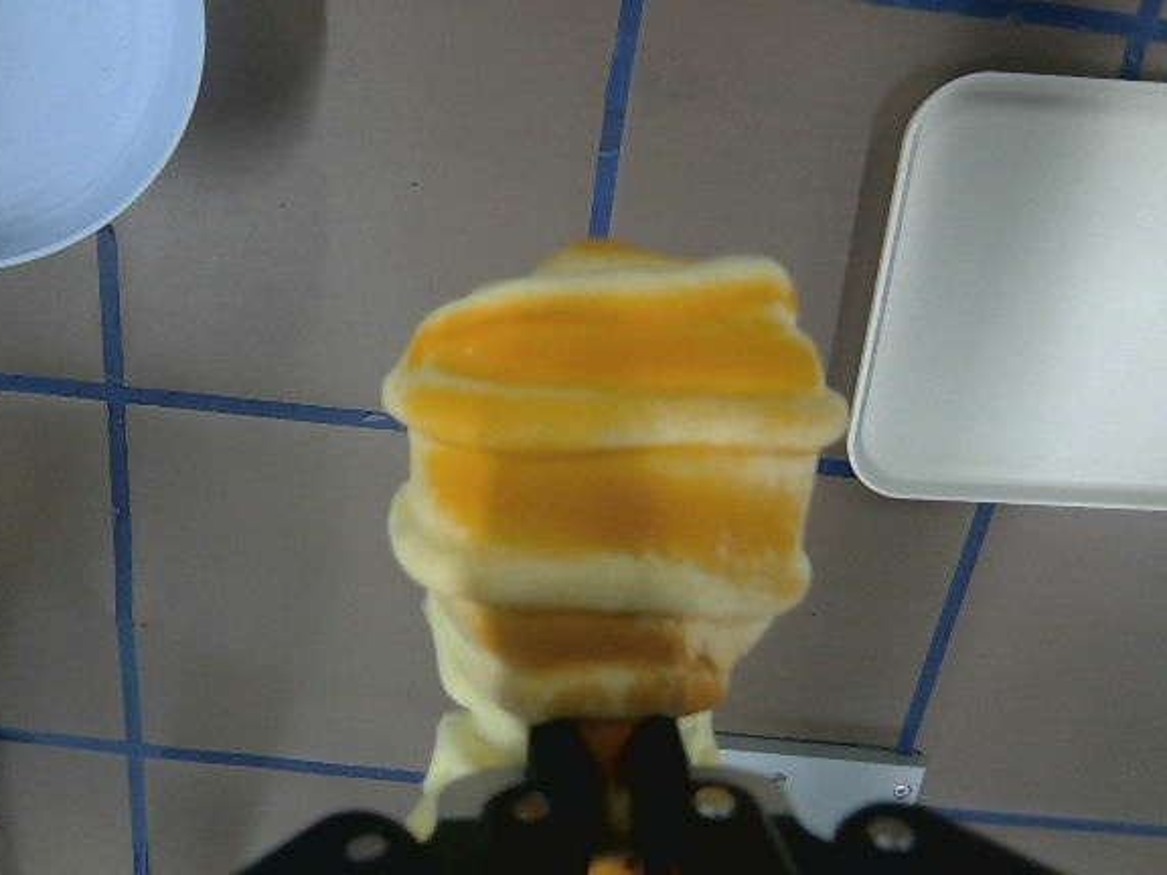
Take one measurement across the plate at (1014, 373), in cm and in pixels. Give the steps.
Physical size: about 22.5 cm
Opposite edges: (1006, 500), (1025, 75)
Size in the image = sqrt((1025 - 1006)^2 + (500 - 75)^2) = 425 px
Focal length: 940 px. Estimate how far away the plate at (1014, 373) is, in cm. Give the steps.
Distance from the camera = focal length * physical size / size in the image = 940 * 22.5 / 425 = 49.8 cm
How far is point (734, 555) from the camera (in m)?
0.15
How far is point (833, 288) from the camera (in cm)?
48.1
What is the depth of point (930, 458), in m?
0.51
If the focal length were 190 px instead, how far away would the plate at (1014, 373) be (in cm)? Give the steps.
Distance from the camera = focal length * physical size / size in the image = 190 * 22.5 / 425 = 10.1 cm
